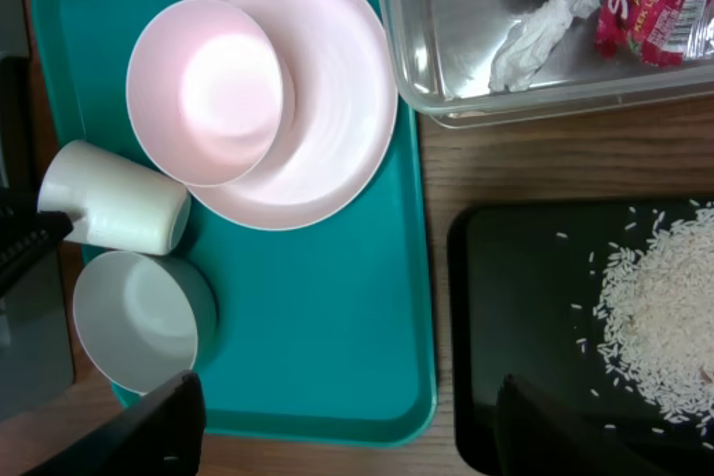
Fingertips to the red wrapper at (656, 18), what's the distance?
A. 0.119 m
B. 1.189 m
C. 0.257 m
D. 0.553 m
C.

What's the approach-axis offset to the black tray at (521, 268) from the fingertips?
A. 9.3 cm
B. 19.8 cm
B.

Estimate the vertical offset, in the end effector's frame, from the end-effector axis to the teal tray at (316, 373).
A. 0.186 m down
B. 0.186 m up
A.

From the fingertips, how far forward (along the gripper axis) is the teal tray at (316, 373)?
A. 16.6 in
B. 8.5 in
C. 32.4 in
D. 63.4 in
B.

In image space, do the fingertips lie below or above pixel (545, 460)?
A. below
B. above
B.

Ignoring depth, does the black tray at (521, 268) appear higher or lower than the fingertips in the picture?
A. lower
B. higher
B.

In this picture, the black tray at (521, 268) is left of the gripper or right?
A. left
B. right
B.

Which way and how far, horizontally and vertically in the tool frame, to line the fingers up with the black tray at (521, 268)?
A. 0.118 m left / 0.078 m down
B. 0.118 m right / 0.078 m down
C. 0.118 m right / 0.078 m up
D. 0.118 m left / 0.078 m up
B.

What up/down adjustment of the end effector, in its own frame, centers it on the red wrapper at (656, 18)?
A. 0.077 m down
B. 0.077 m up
B.

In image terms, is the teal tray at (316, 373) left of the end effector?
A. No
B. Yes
B.

